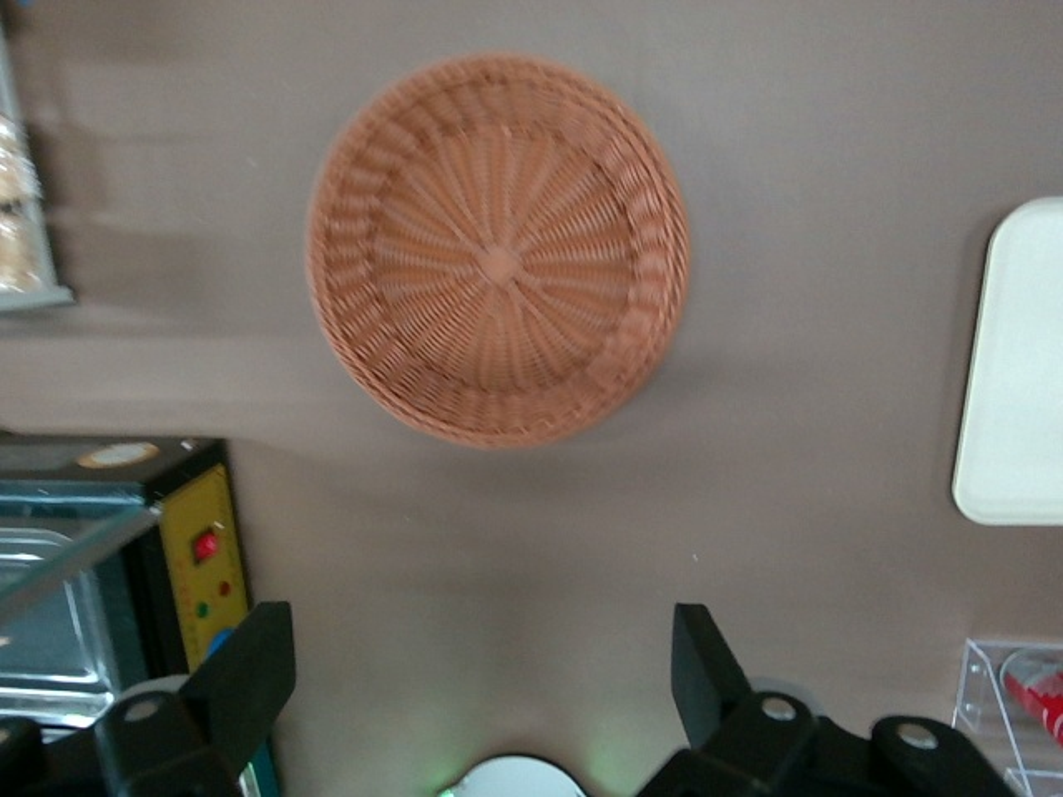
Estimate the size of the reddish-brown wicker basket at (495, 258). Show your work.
Real span: about 28.7 cm
Edges: (411, 78), (585, 426)
Span in the image = sqrt((585 - 411)^2 + (426 - 78)^2) = 389 px
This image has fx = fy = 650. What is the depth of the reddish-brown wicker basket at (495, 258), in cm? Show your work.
Distance = focal length * real span / span in the image = 650 * 28.7 / 389 = 48.0 cm
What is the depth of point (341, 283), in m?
0.520
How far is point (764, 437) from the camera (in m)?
0.561
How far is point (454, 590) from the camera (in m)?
0.637
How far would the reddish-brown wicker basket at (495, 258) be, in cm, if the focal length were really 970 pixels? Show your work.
Distance = focal length * real span / span in the image = 970 * 28.7 / 389 = 71.6 cm
